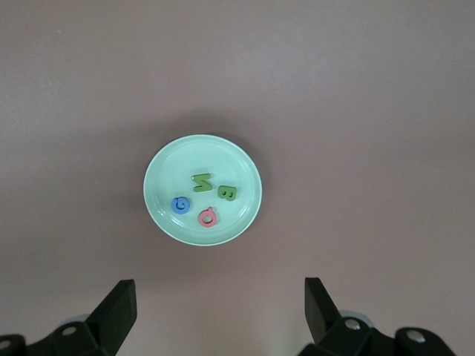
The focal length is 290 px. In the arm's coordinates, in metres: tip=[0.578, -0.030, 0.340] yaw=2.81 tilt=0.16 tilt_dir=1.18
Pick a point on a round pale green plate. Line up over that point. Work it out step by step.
Round pale green plate: at (190, 156)
Going straight down, the gripper lands at: (232, 160)
Error right in the image ≈ -0.070 m
Error up in the image ≈ 0.008 m
Image right, in the arm's axes = (cos(yaw), sin(yaw)) = (cos(2.81), sin(2.81)) = (-0.946, 0.326)
Image up, in the arm's axes = (-sin(yaw), cos(yaw)) = (-0.326, -0.946)
Move = error right × image right + error up × image up = -0.070 × (-0.946, 0.326) + 0.008 × (-0.326, -0.946) = (0.064, -0.030) m
New position = tip + move = (0.578, -0.030) + (0.064, -0.030) = (0.642, -0.060) m
Length of the move = √(0.064² + (-0.030)²) = 0.071 m
Already lined up (within 0.02 m)? 0.071 ≥ 0.02, so no
